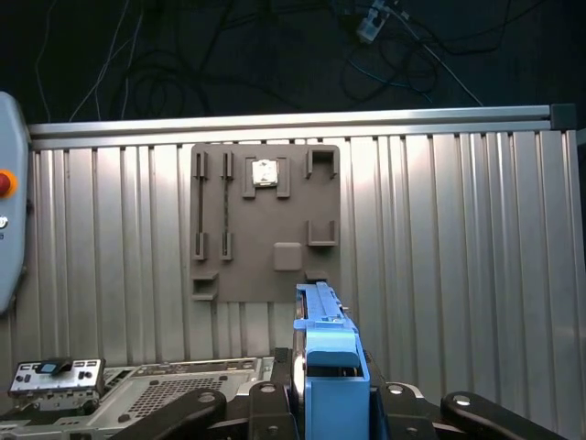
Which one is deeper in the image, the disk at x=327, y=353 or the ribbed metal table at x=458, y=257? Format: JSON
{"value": "ribbed metal table"}
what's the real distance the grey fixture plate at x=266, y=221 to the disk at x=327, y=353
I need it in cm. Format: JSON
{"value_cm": 39.5}
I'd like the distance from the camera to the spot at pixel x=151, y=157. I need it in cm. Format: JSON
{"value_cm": 51.1}
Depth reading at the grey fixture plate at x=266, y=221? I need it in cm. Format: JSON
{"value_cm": 49.9}
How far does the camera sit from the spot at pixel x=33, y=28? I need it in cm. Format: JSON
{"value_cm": 135.9}
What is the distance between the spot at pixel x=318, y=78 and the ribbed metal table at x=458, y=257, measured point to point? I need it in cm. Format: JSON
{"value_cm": 103.9}
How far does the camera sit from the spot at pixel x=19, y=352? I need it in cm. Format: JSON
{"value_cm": 49.6}
